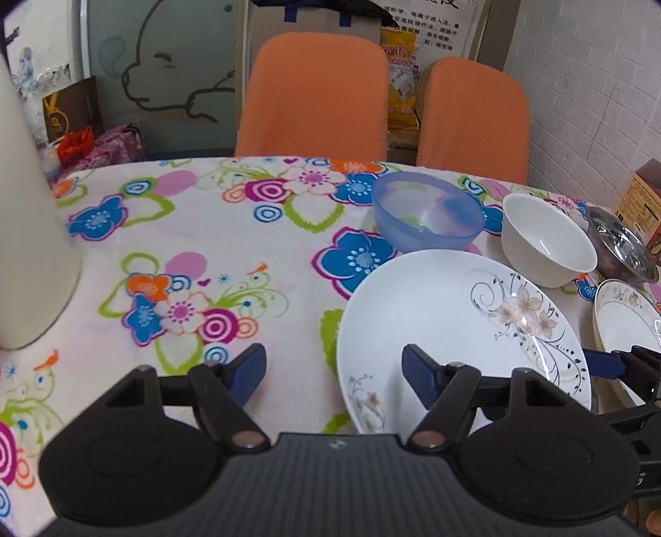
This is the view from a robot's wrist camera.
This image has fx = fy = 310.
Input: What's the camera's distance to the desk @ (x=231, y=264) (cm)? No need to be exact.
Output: 23 cm.
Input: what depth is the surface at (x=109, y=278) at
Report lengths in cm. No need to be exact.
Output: 20 cm.
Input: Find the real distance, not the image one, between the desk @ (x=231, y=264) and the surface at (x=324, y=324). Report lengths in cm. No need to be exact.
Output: 9 cm.
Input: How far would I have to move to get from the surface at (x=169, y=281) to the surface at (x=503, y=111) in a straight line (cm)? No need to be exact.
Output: 92 cm.
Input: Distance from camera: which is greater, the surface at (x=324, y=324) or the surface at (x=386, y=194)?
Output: The surface at (x=386, y=194).
